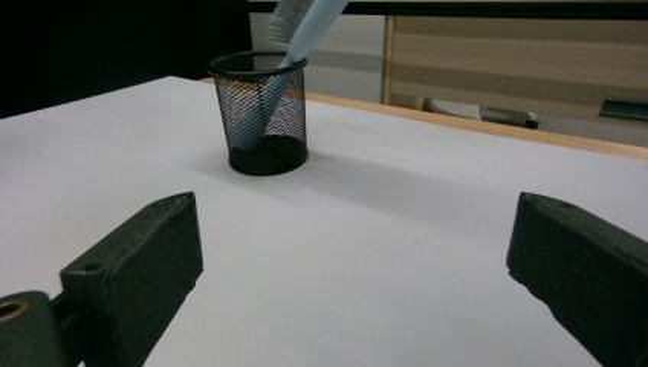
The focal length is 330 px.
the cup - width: 3.0 inches
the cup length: 5.0 inches
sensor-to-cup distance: 10.8 inches
